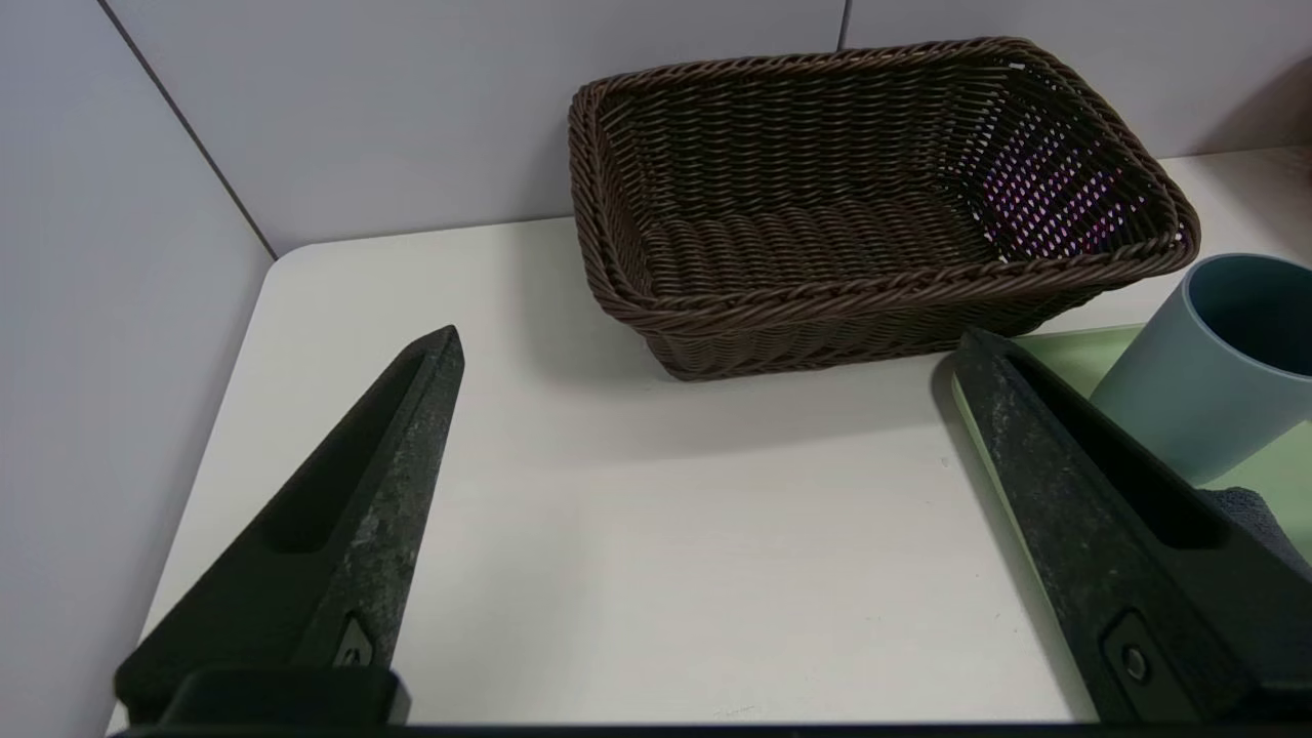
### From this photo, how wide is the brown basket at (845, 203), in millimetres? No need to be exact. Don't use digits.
One hundred eighty-nine millimetres.

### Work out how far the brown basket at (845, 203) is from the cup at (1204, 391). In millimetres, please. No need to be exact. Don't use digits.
Two hundred forty-five millimetres.

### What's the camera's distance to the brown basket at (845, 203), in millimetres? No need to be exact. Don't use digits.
Four hundred sixty-two millimetres.

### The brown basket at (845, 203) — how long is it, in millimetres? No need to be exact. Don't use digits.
Two hundred ninety-nine millimetres.

